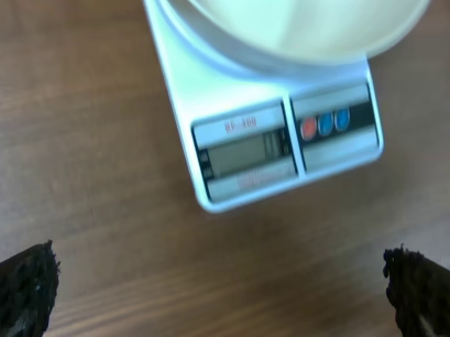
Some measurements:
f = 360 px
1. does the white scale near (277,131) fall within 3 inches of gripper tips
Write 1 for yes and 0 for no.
0
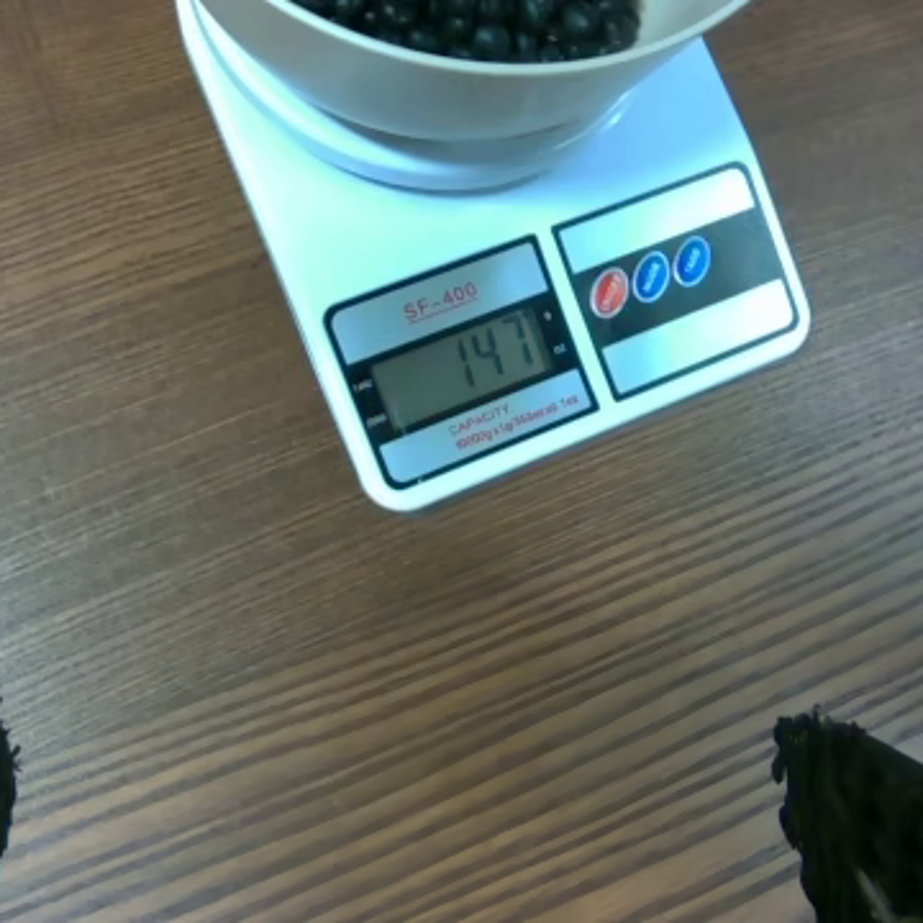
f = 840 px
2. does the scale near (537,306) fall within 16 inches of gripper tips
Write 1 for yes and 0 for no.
1
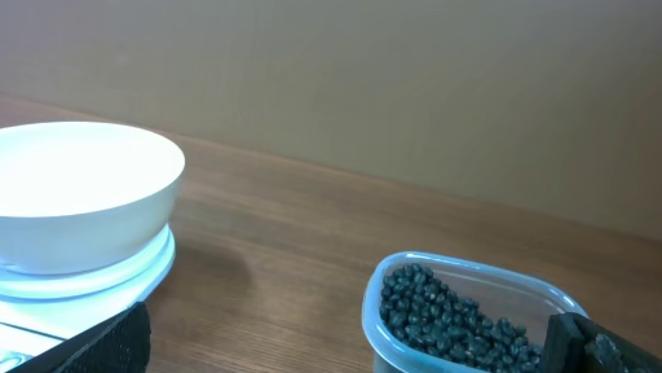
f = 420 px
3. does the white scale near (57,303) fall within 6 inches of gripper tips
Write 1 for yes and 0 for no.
0
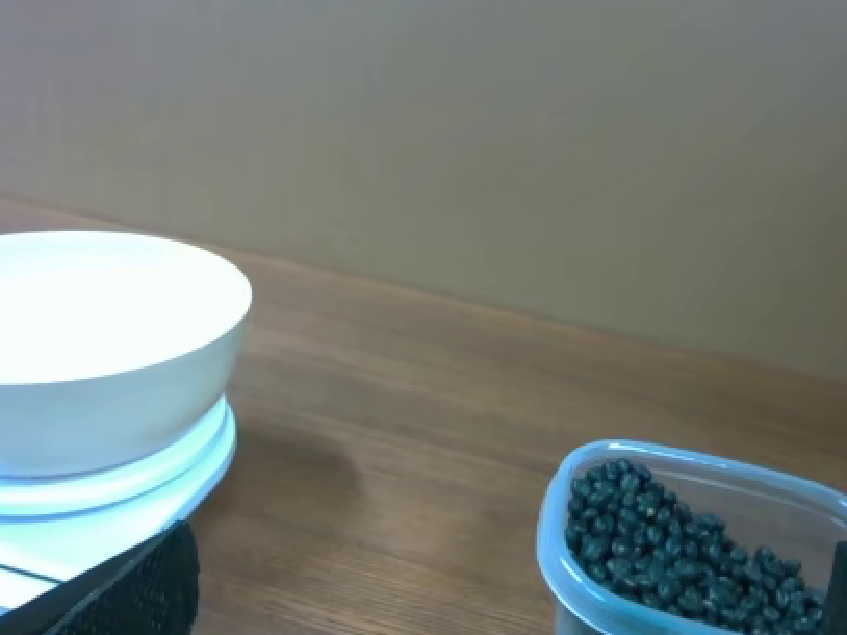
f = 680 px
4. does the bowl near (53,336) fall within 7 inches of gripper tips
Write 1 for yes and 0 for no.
0
